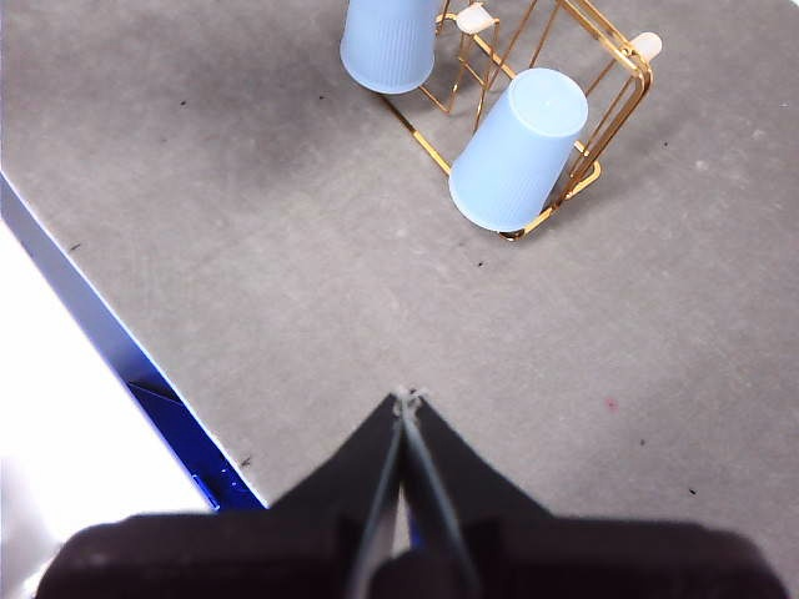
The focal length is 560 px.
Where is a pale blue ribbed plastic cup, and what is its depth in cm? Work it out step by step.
Pixel: (503, 177)
Endpoints: (478, 223), (558, 71)
Size in the image = √((558 - 478)² + (223 - 71)²) = 172 px
Real size ≈ 12.3 cm
Distance = focal length · real size / size in the image = 560 · 12.3 / 172 = 40.0 cm
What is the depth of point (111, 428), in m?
0.411
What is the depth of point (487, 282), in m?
0.486
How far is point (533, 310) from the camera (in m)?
0.483
